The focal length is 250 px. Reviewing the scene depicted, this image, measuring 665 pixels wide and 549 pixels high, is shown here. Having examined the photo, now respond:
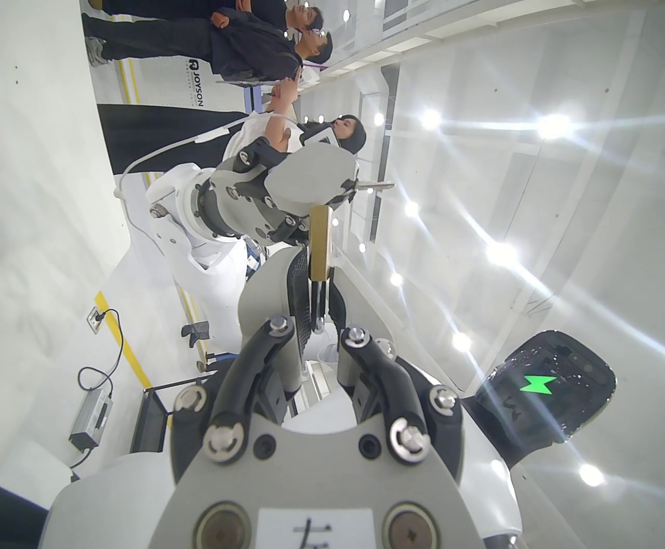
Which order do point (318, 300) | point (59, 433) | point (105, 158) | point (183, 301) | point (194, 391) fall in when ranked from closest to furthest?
point (194, 391) < point (318, 300) < point (105, 158) < point (59, 433) < point (183, 301)

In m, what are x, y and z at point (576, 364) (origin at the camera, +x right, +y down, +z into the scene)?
(0.439, 0.155, 0.398)

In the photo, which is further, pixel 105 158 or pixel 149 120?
pixel 149 120

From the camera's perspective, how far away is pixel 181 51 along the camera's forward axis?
1420 mm

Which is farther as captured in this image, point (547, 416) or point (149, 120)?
point (149, 120)

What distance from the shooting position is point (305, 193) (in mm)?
147

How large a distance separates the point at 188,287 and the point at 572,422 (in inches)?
25.40

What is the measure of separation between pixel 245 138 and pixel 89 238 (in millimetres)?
929

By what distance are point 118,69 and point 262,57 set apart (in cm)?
147.8

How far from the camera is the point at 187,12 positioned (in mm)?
1407

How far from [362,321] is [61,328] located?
412 mm

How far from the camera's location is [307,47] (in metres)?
1.584

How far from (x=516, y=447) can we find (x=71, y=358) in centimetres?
180.0

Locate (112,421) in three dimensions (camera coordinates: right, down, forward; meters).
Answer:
(-1.278, 0.891, 1.413)

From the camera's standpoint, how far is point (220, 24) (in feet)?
4.412

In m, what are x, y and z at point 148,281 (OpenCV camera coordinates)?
(-1.697, 0.065, 2.360)

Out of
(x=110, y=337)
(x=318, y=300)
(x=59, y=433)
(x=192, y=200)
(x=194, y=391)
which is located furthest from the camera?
(x=110, y=337)

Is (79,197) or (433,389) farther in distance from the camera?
(79,197)

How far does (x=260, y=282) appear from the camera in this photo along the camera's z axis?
4.09 inches

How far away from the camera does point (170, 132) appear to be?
1081mm

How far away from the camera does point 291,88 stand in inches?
43.21

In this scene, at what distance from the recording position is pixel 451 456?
61mm

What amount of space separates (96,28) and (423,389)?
7.663ft
